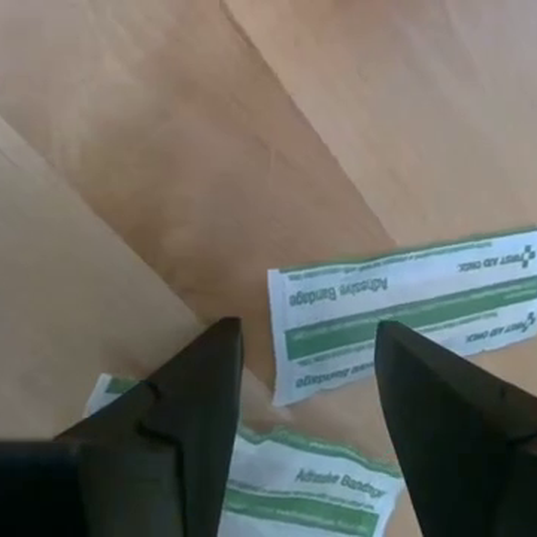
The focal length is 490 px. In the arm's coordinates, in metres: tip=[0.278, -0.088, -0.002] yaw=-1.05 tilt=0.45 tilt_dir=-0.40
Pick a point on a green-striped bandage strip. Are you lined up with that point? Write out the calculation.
Green-striped bandage strip: at (409, 306)
Where the gripper would land: (311, 349)
Offset right in the image ≈ 0.028 m
Offset up in the image ≈ 0.008 m
Image right, in the arm's axes = (cos(yaw), sin(yaw)) = (cos(-1.05), sin(-1.05)) = (0.498, -0.867)
Image up, in the arm's axes = (-sin(yaw), cos(yaw)) = (0.867, 0.498)
Move = offset right · image right + offset up · image up = 0.028 · (0.498, -0.867) + 0.008 · (0.867, 0.498) = (0.021, -0.020) m
Goal = tip + move = (0.278, -0.088) + (0.021, -0.020) = (0.299, -0.108) m
Distance to move = √(0.021² + (-0.020)²) = 0.029 m
Lined up (within 0.02 m)? 0.029 ≥ 0.02, so no
